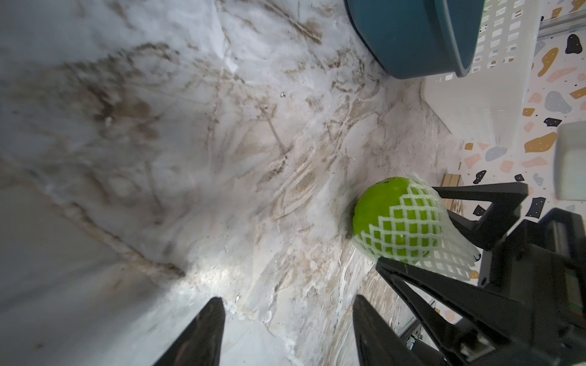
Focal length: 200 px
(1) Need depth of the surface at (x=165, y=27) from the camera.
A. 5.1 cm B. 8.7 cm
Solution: B
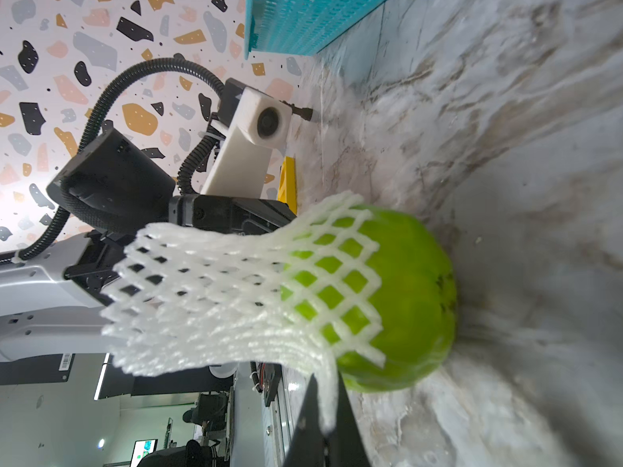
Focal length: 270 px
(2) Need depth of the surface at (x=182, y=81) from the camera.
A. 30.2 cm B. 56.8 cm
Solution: B
